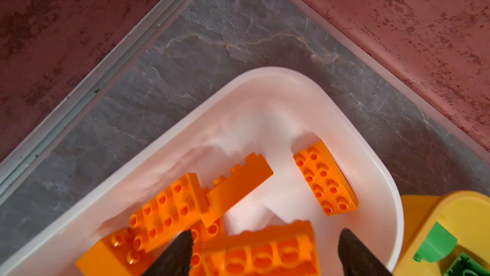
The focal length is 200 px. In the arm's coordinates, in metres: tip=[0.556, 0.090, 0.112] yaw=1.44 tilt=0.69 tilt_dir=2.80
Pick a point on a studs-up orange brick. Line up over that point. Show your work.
Studs-up orange brick: at (332, 190)
Spot straight below the gripper: (246, 209)
Offset right in the image ≈ 0.073 m
Offset up in the image ≈ 0.017 m
Image right, in the arm's axes = (cos(yaw), sin(yaw)) = (cos(1.44), sin(1.44)) = (0.130, 0.991)
Image up, in the arm's axes = (-sin(yaw), cos(yaw)) = (-0.991, 0.130)
Move = offset right × image right + offset up × image up = 0.073 × (0.130, 0.991) + 0.017 × (-0.991, 0.130) = (-0.007, 0.075) m
Target = tip + move = (0.556, 0.090) + (-0.007, 0.075) = (0.549, 0.165) m
Distance to move = √((-0.007)² + 0.075²) = 0.075 m
Already lined up (within 0.02 m)? 0.075 ≥ 0.02, so no
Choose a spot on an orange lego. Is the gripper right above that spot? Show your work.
Orange lego: at (111, 265)
Spot straight below the gripper: (246, 209)
Offset right in the image ≈ -0.092 m
Offset up in the image ≈ -0.025 m
Image right, in the arm's axes = (cos(yaw), sin(yaw)) = (cos(1.44), sin(1.44)) = (0.130, 0.991)
Image up, in the arm's axes = (-sin(yaw), cos(yaw)) = (-0.991, 0.130)
Move = offset right × image right + offset up × image up = -0.092 × (0.130, 0.991) + (-0.025) × (-0.991, 0.130) = (0.013, -0.094) m
Target = tip + move = (0.556, 0.090) + (0.013, -0.094) = (0.569, -0.004) m
Distance to move = √(0.013² + (-0.094)²) = 0.095 m
Lined up (within 0.02 m)? 0.095 ≥ 0.02, so no
